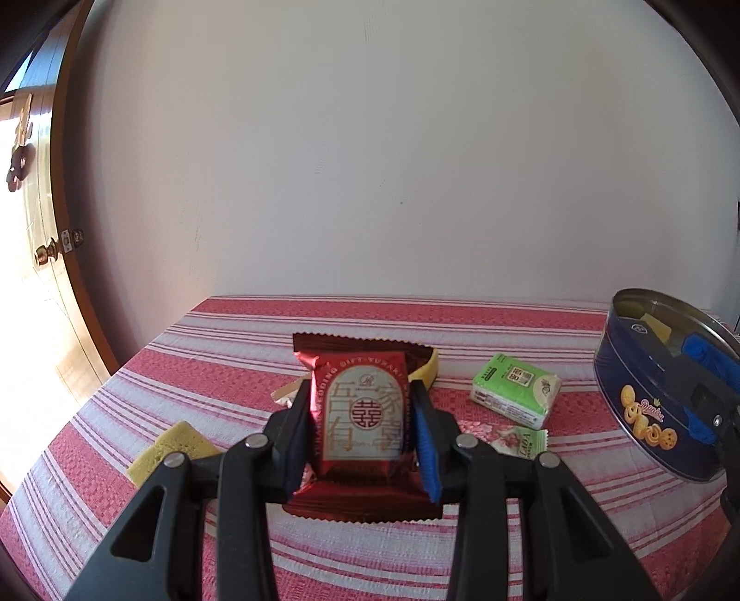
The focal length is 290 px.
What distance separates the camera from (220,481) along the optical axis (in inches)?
2.36

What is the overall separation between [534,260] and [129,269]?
843 millimetres

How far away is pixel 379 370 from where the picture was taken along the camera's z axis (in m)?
0.11

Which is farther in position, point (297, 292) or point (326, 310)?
point (297, 292)

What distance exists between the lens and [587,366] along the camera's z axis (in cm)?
23.4

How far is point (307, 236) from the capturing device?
0.41 m

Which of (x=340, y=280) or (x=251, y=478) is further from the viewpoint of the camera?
(x=340, y=280)

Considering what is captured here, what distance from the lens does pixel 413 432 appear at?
10.1 cm

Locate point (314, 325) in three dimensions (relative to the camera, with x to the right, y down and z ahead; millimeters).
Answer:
(-63, 13, 363)

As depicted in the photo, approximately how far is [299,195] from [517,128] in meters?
0.33

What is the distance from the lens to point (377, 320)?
36.3 cm

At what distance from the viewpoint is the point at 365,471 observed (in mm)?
89

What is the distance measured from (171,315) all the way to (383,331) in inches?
20.37

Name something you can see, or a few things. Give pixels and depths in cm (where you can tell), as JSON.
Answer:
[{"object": "blue cloth", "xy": [707, 365]}, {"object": "door", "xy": [41, 277]}, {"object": "red foil snack packet", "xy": [361, 412], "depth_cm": 9.8}, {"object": "green tissue pack", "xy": [516, 391], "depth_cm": 18.9}, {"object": "flat yellow sponge", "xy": [173, 447]}, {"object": "striped tablecloth", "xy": [231, 369], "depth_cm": 28.7}]

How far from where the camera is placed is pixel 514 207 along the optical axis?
1.089 ft

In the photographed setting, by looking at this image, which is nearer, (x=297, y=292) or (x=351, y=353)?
(x=351, y=353)

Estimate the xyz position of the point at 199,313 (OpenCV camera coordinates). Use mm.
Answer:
(-280, -3, 428)

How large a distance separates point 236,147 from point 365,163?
211 mm
